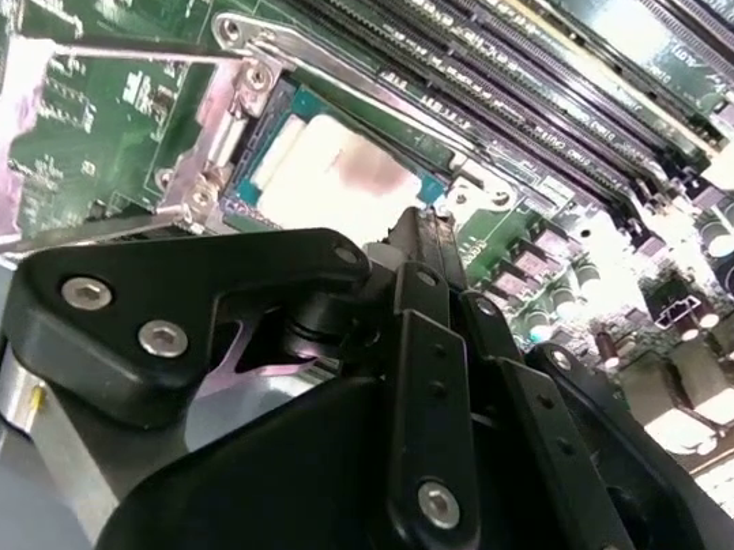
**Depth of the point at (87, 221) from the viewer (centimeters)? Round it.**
20 cm.

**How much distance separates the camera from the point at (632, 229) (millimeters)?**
159 mm.

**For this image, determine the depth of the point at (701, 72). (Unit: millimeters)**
142 mm.

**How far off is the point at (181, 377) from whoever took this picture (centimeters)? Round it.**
7 cm.

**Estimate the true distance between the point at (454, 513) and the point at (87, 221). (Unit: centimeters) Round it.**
18 cm.

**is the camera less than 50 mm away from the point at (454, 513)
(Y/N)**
N.

